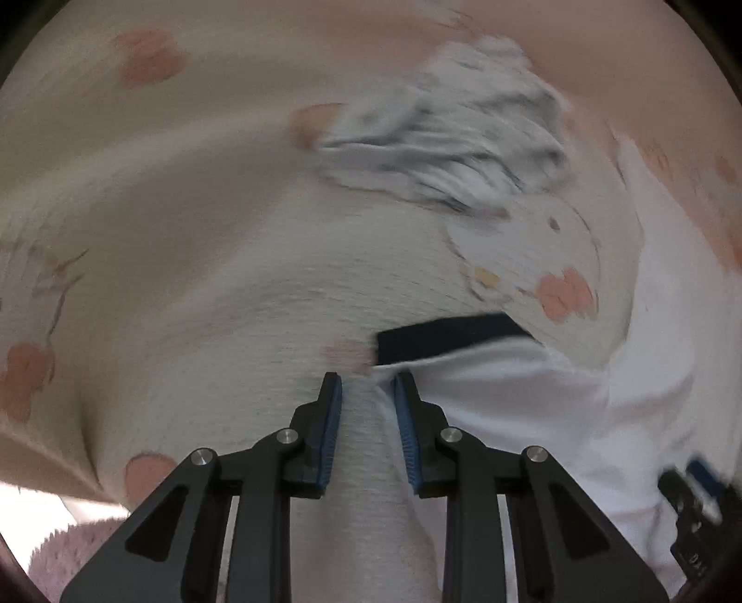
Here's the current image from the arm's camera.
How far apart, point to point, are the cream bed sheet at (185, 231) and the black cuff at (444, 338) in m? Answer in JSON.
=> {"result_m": 0.163}
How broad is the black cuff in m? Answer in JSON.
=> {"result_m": 0.017}
